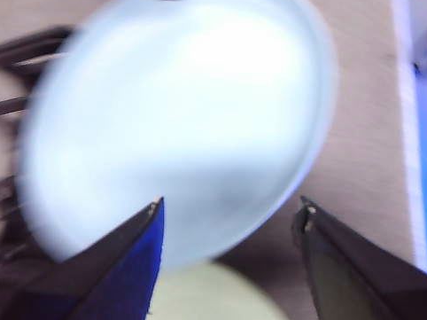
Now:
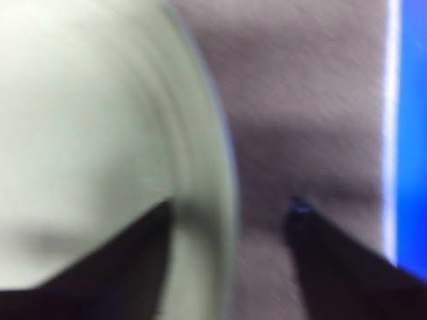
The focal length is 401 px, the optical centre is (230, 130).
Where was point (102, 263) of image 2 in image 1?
on the gripper
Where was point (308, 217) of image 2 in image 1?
on the gripper
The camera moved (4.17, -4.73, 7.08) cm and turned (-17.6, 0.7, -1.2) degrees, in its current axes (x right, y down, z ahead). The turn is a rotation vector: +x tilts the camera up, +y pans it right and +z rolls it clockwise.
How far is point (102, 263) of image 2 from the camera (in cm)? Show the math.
Same point in image 1: it moves with the camera, so can't triangulate
Depth ≈ 8.9 cm
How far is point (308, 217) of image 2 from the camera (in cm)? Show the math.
Same point in image 1: it moves with the camera, so can't triangulate
Depth ≈ 11.4 cm
